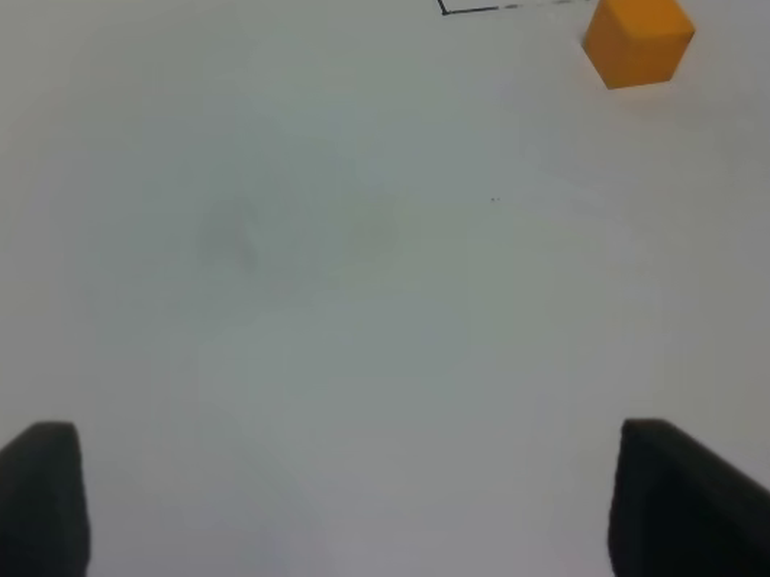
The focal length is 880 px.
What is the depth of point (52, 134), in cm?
46.7
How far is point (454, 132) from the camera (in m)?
0.481
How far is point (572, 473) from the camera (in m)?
0.370
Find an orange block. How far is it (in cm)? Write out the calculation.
Position in the image: (638, 34)
Endpoints: (583, 43), (694, 29)
Apparent size = √((694 − 583)² + (43 − 29)²) = 112 px
Actual size ≈ 6.1 cm
Distance from the camera = focal length × actual size ÷ apparent size = 880 × 6.1 ÷ 112 = 47.9 cm
